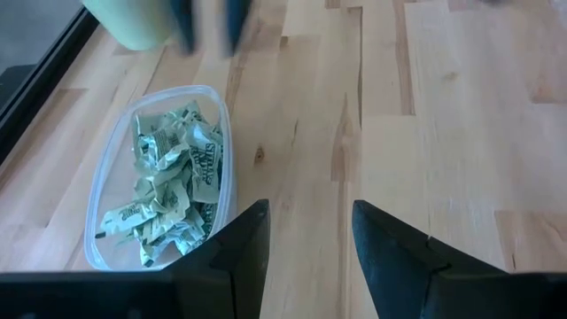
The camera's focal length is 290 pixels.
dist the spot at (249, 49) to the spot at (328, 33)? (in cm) approx. 8.7 centimeters
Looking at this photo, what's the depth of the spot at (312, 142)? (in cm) approx. 24.3 centimeters
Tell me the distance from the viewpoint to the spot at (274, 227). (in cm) approx. 21.2 centimeters
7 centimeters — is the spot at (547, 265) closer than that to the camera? nope
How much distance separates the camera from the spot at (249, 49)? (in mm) approx. 316 millimeters
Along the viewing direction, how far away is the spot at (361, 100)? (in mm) approx. 256 millimeters
